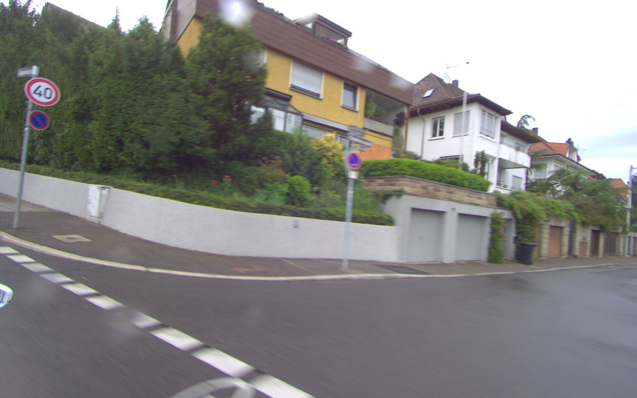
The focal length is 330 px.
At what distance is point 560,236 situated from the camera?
855 inches

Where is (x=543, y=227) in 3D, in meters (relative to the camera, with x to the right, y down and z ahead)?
(13.40, 1.12, 19.63)

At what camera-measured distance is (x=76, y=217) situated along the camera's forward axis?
9506mm

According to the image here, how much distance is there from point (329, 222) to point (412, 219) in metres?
4.16

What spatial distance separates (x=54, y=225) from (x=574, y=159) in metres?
56.6

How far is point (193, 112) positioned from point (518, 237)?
16895 millimetres

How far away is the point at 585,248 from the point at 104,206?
1185 inches

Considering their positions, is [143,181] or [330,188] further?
[330,188]

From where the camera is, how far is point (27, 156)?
13.6 m

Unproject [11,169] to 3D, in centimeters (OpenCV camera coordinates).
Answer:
(-1316, -159, 1397)

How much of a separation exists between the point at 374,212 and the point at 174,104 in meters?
7.08

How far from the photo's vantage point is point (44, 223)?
8098 mm

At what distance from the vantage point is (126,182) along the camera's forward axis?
9231 mm

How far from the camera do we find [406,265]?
11.5 metres

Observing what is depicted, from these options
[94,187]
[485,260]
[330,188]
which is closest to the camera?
[94,187]

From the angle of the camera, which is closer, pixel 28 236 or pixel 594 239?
pixel 28 236

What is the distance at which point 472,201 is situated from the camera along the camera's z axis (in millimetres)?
14714

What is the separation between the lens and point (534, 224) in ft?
57.4

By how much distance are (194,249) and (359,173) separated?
7.80 metres

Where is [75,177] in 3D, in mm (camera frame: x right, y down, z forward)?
(-8195, -973, 10960)

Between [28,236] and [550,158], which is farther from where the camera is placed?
[550,158]

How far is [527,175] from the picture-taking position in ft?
121

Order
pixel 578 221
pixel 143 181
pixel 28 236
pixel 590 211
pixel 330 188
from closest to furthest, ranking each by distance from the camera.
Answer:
pixel 28 236, pixel 143 181, pixel 330 188, pixel 578 221, pixel 590 211
